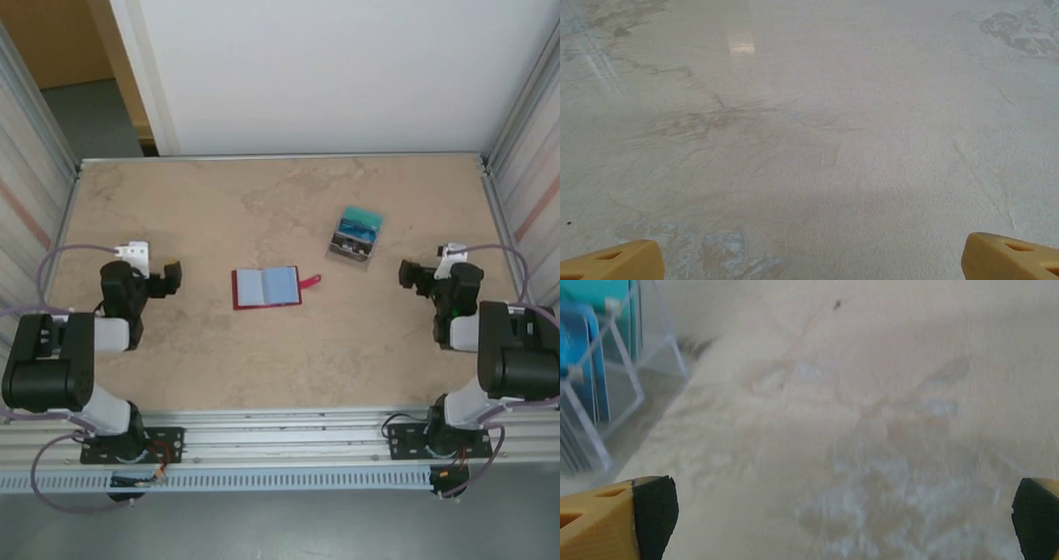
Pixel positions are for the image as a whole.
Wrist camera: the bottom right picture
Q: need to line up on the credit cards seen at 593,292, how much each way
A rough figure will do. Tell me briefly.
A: Roughly 13 centimetres left and 3 centimetres up.
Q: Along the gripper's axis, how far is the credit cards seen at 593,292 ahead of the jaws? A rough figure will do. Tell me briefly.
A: 11 centimetres.
